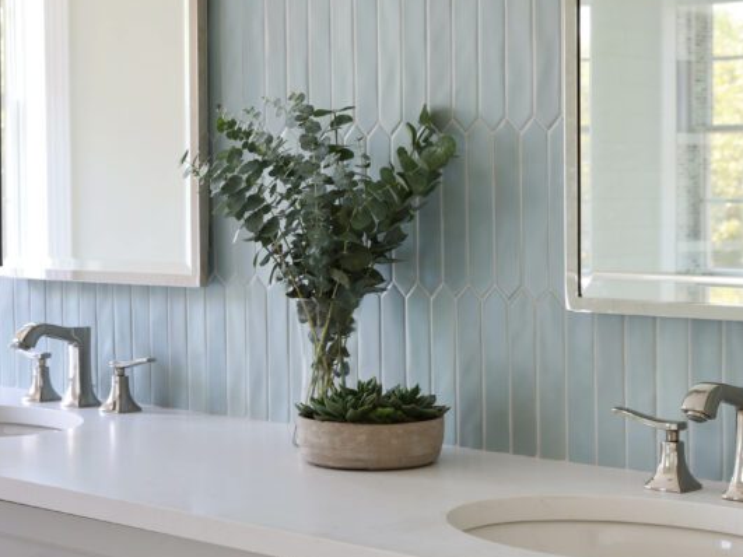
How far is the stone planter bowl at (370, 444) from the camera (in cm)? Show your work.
Edge pixels: (296, 442), (443, 443)
True span ≈ 18.8 cm
Span in the image = √((443 − 296)² + (443 − 442)²) = 147 px
Focal length ≈ 1430 px
Distance from the camera = focal length × true span / span in the image = 1430 × 18.8 / 147 = 182.9 cm
